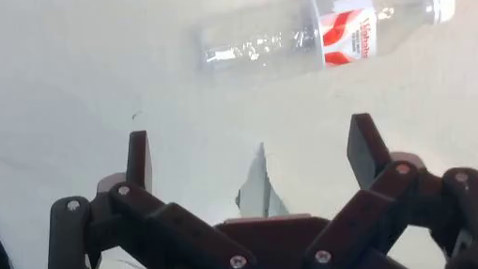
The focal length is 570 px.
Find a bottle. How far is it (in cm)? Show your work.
Pixel: (356, 22)
Edges: (203, 58), (454, 0)
Apparent size = √((454 - 203)² + (58 - 0)²) = 258 px
True size ≈ 22.5 cm
Depth = focal length · true size / apparent size = 570 · 22.5 / 258 = 49.7 cm
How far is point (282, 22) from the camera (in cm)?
56.5
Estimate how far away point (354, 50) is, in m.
0.520
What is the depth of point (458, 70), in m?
0.606
